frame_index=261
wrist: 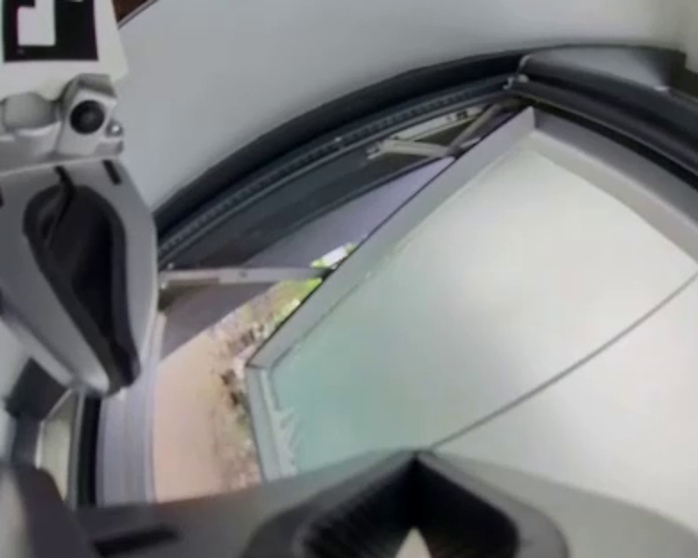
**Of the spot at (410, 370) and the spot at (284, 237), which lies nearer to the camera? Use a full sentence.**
Of the spot at (410, 370) and the spot at (284, 237), the camera is closer to the spot at (410, 370).

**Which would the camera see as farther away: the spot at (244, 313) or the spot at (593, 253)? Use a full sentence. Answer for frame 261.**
Between the spot at (244, 313) and the spot at (593, 253), the more distant from the lens is the spot at (244, 313).

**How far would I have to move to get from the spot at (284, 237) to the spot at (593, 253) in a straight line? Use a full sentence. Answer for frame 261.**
distance from the spot at (284, 237) to the spot at (593, 253) is roughly 48.0 centimetres

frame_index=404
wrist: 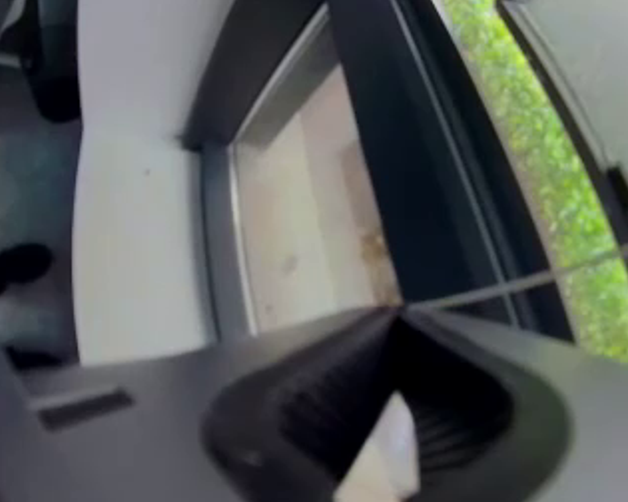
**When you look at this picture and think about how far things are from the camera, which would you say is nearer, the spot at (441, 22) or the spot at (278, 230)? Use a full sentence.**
Of the two, the spot at (441, 22) and the spot at (278, 230), the one nearest the camera is the spot at (441, 22).

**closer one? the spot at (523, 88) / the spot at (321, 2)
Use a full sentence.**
In this photo, of the spot at (523, 88) and the spot at (321, 2), the one closer to the camera is the spot at (321, 2).

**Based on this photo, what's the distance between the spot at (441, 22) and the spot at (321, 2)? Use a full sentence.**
The estimated distance from the spot at (321, 2) to the spot at (441, 22) is 33.2 centimetres.

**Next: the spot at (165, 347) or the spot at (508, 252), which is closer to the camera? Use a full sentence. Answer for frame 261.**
Comparing the spot at (165, 347) with the spot at (508, 252), the nearer to the camera is the spot at (508, 252).

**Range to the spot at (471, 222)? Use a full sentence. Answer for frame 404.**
The camera's distance to the spot at (471, 222) comes out to 13.3 centimetres.

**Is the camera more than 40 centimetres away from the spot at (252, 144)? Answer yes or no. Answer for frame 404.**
Yes

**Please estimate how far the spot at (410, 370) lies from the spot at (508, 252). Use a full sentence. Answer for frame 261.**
The distance from the spot at (410, 370) to the spot at (508, 252) is 22.5 centimetres.

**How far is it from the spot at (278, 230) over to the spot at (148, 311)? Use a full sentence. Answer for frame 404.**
As the crow flies, the spot at (278, 230) to the spot at (148, 311) is 37.4 centimetres.

